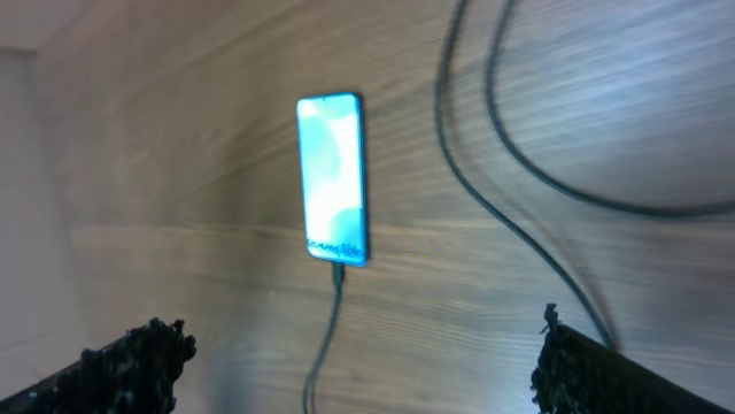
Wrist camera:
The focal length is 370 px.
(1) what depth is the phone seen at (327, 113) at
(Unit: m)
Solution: 0.343 metres.
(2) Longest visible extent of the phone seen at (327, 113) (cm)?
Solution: 15.6 centimetres.
